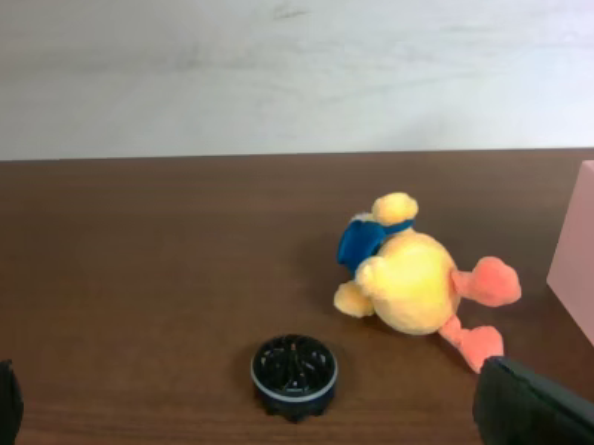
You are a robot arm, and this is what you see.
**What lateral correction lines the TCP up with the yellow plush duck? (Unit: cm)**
right by 10 cm

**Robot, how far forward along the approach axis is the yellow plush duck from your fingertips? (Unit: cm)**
18 cm

